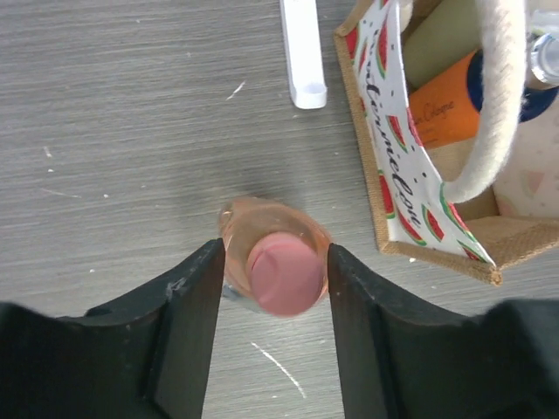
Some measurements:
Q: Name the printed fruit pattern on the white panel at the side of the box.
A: Watermelon slices
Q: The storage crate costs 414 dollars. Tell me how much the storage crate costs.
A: The storage crate costs 414 dollars.
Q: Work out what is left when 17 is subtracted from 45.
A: 28 is left
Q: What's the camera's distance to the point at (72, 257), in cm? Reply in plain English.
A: Around 32.1 centimeters.
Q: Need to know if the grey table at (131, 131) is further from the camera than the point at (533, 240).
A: yes
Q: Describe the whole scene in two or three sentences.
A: Two black gripper fingers are positioned around a translucent brownish-orange object with a rounded pink part, on a grey wood-grain surface. To the right is an open cardboard box holding several items, with a decorated white panel and a thick white loop at its side. A narrow white object lies near the top.
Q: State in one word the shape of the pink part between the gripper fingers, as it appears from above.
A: Round
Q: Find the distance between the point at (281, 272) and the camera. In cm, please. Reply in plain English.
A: Depth: 13.0 centimeters.
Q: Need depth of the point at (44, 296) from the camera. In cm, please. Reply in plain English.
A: About 32.1 centimeters from the camera.
